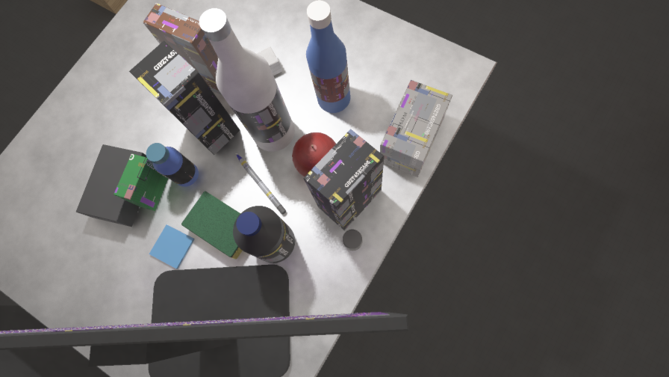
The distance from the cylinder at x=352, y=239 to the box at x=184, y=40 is 0.388 m.
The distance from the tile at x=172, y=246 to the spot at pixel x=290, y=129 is 0.278 m.
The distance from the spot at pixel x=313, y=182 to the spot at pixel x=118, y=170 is 0.369 m.
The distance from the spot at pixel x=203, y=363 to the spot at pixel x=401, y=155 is 0.436 m.
